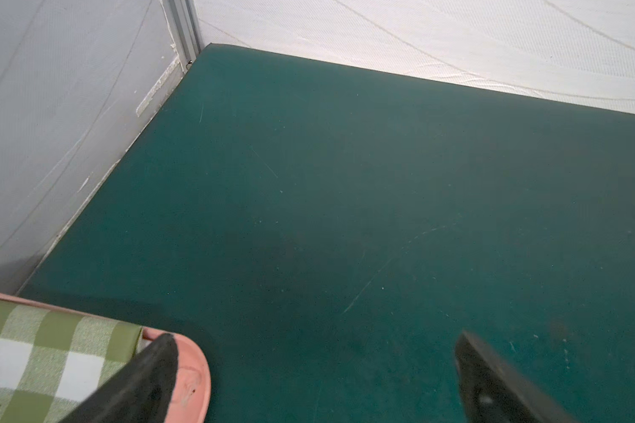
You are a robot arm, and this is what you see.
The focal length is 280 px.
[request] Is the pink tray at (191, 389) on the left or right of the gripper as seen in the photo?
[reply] left
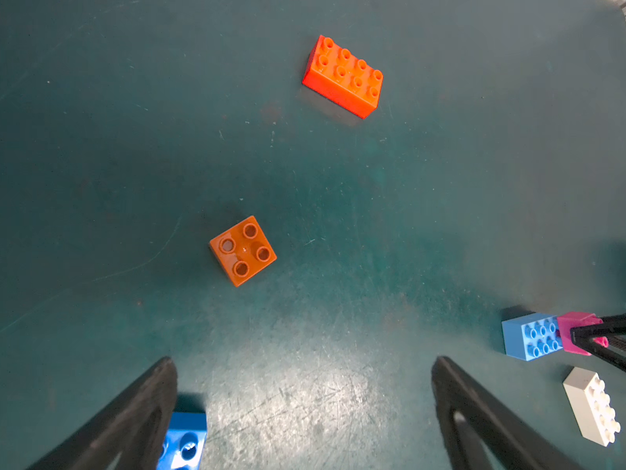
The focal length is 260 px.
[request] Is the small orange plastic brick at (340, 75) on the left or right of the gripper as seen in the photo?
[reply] right
